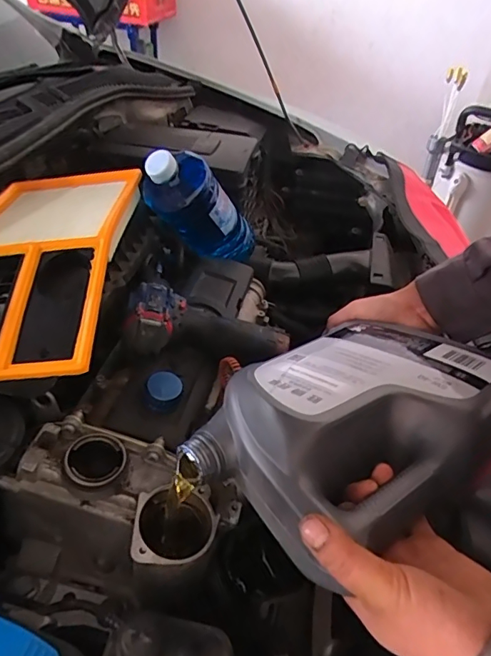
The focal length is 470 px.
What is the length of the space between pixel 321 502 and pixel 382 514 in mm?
41

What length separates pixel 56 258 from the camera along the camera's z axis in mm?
492

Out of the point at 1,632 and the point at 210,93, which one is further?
the point at 210,93

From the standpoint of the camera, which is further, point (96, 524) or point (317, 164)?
point (317, 164)

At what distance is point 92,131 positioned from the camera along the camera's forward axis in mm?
998

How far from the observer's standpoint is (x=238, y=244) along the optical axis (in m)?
0.79

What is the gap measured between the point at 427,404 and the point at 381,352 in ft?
0.27

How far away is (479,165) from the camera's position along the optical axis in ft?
5.64

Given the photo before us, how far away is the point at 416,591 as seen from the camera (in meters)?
0.26

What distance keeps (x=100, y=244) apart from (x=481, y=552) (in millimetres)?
471

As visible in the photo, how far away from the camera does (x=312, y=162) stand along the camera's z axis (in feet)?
3.79

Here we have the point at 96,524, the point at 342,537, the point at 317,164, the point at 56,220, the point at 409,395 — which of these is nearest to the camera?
the point at 342,537

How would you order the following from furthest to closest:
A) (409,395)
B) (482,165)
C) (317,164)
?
(482,165), (317,164), (409,395)

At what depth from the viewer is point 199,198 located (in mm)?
654

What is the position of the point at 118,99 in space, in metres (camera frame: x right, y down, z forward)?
(-0.282, -0.507, 1.041)

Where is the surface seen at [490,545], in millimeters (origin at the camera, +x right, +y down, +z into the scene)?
(224, 199, 428)

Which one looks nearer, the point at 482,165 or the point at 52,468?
the point at 52,468

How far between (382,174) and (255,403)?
84.9 cm

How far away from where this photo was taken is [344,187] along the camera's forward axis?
112.9cm

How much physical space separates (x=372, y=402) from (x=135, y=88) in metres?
1.00

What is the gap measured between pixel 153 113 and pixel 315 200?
0.45 metres

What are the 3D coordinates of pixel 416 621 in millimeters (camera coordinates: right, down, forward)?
(93, 159, 253)

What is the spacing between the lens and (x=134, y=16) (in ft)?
6.43
